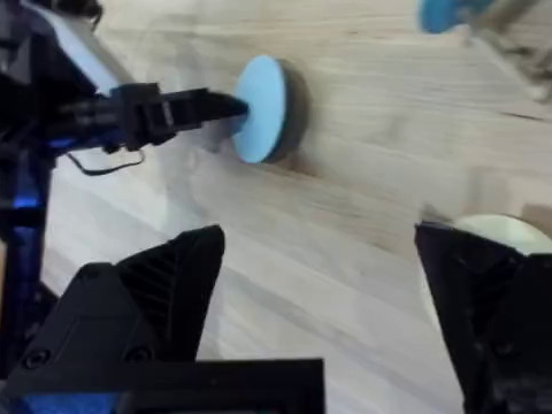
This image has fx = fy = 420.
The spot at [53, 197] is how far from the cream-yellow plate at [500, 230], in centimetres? 80.9 cm.
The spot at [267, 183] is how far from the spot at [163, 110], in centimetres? 13.1 cm.
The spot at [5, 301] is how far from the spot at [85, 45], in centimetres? 109.9 cm.
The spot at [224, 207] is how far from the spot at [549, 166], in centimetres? 35.2 cm.
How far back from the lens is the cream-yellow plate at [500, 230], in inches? 12.0 in.
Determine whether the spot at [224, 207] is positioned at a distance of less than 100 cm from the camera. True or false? True.
